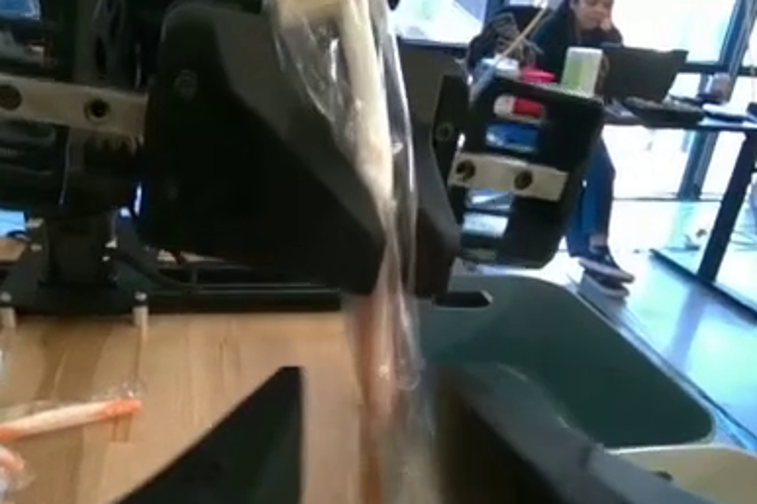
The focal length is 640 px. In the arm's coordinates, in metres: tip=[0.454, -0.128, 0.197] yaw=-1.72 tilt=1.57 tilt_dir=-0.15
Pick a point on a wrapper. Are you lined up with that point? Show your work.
Wrapper: at (377, 279)
Going straight down, the gripper lands at: (380, 386)
Gap right in the picture ≈ -0.003 m
Gap up in the picture ≈ 0.001 m
Picture right, in the arm's axes = (cos(yaw), sin(yaw)) = (cos(-1.72), sin(-1.72)) = (-0.149, -0.989)
Picture up, in the arm's axes = (-sin(yaw), cos(yaw)) = (0.989, -0.149)
Move = gap right × picture right + gap up × picture up = -0.003 × (-0.149, -0.989) + 0.001 × (0.989, -0.149) = (0.001, 0.003) m
Goal = tip + move = (0.454, -0.128) + (0.001, 0.003) = (0.455, -0.125) m
Distance to move = √(0.001² + 0.003²) = 0.003 m
Lined up (within 0.02 m)? 0.003 < 0.02, so yes
